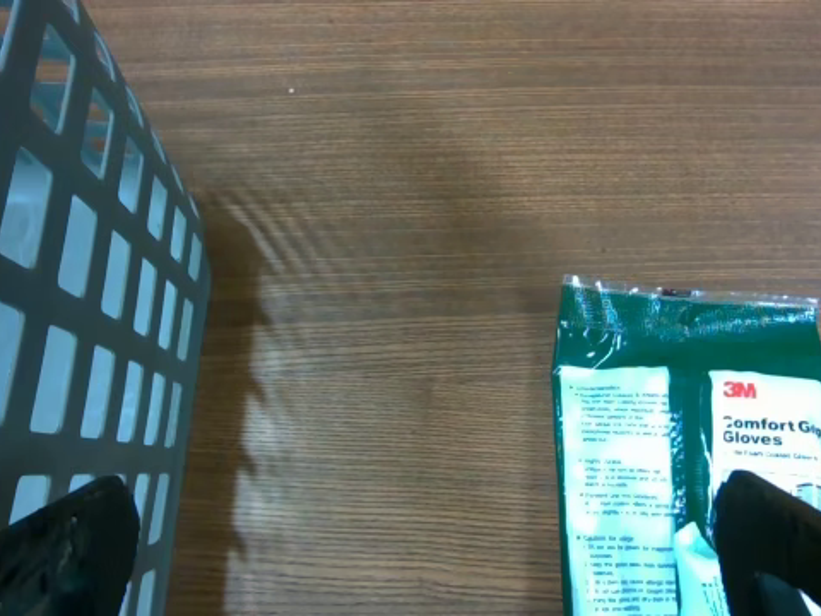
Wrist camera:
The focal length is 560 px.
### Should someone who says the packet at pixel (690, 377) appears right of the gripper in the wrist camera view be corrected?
no

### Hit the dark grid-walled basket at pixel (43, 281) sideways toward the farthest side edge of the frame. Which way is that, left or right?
right

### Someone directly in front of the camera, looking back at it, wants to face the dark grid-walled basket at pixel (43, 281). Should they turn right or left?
right

